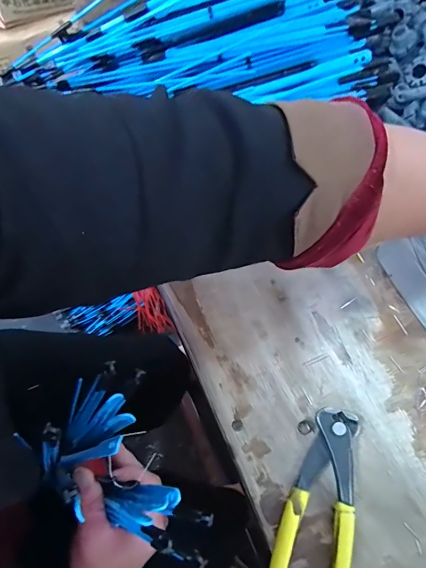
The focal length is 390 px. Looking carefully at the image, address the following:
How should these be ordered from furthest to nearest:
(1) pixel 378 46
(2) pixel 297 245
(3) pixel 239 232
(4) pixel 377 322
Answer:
(1) pixel 378 46, (4) pixel 377 322, (2) pixel 297 245, (3) pixel 239 232

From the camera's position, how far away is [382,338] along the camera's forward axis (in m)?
0.317

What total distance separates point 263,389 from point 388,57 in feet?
1.157

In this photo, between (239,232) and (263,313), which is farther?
(263,313)

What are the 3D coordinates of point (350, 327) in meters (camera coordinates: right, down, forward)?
(0.111, 0.038, 0.322)

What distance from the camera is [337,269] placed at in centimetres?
34.5

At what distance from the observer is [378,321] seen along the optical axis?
0.325m

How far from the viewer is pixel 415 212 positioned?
0.816 ft

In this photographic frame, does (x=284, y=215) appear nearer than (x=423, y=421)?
Yes

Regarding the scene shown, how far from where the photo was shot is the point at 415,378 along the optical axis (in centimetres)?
30.1

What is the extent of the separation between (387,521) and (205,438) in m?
0.754

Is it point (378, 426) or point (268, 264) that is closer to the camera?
point (378, 426)

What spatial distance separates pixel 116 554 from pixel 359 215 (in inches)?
11.22

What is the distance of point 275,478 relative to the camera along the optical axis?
0.265 m

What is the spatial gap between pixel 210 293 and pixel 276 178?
0.160m

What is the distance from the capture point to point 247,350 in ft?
1.023

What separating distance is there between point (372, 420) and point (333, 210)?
17.1 centimetres

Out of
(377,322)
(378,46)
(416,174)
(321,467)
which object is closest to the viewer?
(416,174)

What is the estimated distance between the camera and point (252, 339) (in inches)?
12.45

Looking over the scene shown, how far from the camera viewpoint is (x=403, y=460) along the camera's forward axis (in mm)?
274

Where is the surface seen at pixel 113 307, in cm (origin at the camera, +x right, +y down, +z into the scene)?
(-21.7, 5.9, 84.7)

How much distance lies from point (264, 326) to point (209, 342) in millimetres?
48

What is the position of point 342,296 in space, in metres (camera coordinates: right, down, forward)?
(0.108, 0.013, 0.335)
